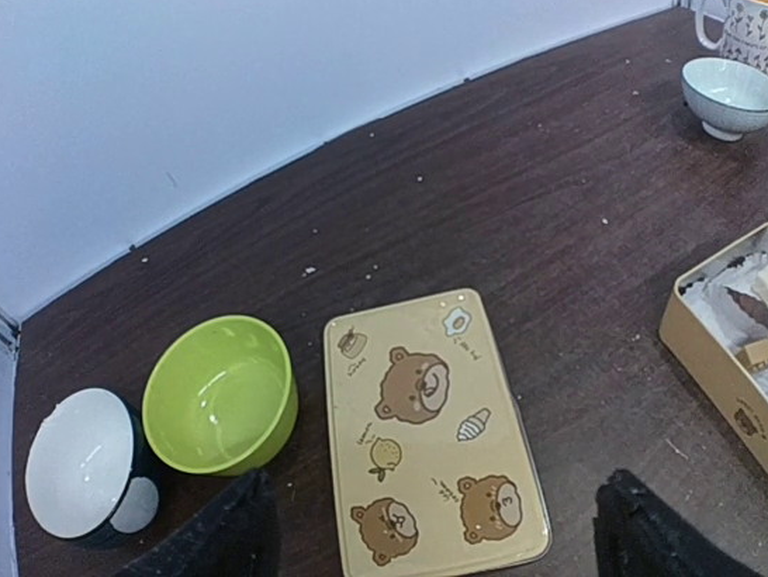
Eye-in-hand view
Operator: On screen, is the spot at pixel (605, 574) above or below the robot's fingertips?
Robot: Below
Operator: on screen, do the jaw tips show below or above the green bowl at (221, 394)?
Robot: Below
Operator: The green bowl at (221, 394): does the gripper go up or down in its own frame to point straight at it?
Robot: Down
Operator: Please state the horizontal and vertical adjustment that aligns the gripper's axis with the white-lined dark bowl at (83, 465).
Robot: Left by 26.2 cm, down by 16.4 cm
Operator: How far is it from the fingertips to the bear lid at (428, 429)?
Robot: About 18.7 cm
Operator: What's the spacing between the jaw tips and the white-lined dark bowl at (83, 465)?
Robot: About 32.8 cm
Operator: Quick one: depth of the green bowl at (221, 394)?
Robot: About 30.9 cm
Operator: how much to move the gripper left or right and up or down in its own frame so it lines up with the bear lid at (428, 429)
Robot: Left by 0.5 cm, down by 12.2 cm
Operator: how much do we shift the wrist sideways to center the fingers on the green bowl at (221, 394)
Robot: Left by 15.6 cm
